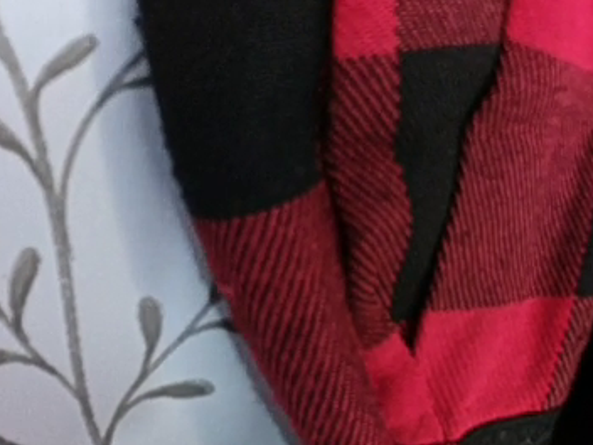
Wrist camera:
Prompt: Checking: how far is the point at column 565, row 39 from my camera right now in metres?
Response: 0.070 m

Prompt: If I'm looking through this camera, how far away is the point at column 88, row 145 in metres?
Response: 0.059 m

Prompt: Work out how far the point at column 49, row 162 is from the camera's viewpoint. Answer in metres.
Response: 0.058 m

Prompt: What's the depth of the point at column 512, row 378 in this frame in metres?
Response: 0.086 m

